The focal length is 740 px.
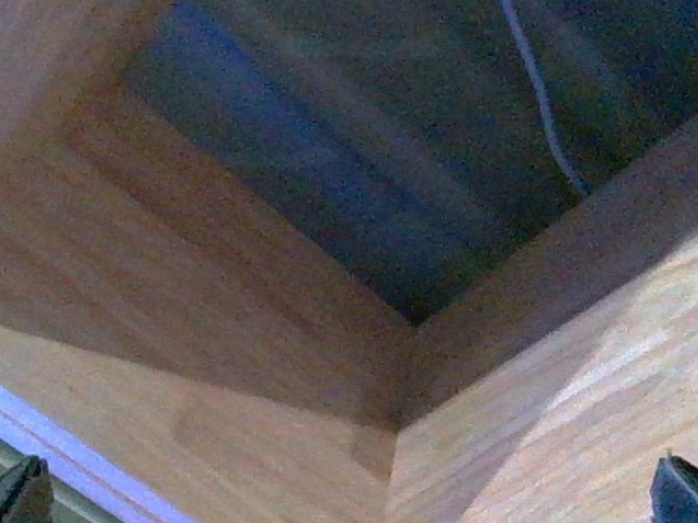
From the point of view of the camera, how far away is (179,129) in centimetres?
59.6

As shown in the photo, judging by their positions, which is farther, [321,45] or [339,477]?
[321,45]

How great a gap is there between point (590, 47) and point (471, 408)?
1.086ft

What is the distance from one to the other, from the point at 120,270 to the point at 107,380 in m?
0.09

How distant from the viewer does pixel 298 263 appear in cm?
59.2

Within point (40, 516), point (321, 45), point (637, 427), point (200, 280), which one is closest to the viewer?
point (40, 516)

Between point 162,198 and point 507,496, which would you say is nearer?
point 507,496

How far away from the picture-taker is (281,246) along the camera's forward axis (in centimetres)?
59.1

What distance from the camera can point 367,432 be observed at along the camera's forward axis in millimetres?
515

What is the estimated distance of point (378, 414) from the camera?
21.18 inches

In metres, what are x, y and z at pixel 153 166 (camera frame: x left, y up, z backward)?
(0.145, 0.070, -0.545)

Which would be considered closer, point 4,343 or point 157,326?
point 4,343

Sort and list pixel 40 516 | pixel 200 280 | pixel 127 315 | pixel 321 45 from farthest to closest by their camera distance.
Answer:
pixel 321 45 > pixel 200 280 > pixel 127 315 > pixel 40 516

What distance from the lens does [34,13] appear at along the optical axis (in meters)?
0.29

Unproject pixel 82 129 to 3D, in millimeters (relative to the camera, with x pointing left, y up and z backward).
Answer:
(188, 93, -517)

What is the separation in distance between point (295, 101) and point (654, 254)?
0.39m

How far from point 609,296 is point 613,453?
121 mm

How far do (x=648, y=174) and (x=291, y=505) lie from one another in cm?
31.7

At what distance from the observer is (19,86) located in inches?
13.66

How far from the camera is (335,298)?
1.956ft

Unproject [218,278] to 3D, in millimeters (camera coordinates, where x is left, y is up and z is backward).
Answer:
(92, -12, -514)

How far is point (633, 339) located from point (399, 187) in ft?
1.24

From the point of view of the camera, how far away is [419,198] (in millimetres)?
747
